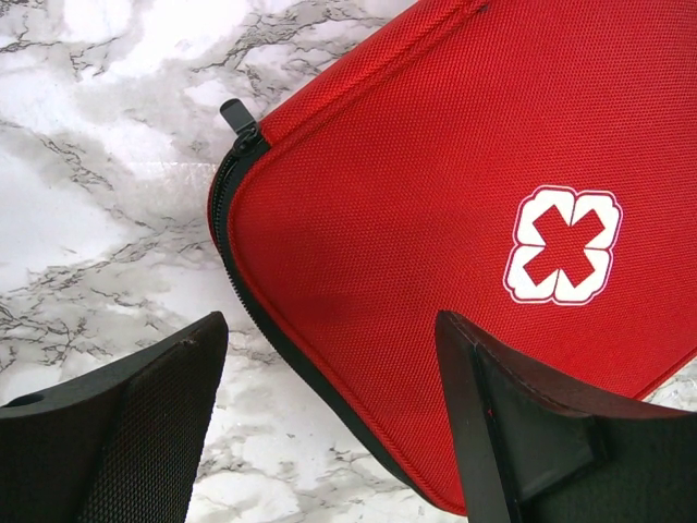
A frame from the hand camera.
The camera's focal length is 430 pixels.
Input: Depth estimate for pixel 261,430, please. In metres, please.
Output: 0.299 m
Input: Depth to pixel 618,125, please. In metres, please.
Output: 0.191 m
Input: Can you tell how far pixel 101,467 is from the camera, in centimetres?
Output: 7.2 cm
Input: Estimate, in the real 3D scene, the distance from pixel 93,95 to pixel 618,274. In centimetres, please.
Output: 29.0 cm
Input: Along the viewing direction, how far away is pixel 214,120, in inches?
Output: 9.8 in
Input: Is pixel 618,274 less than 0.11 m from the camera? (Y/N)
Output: N
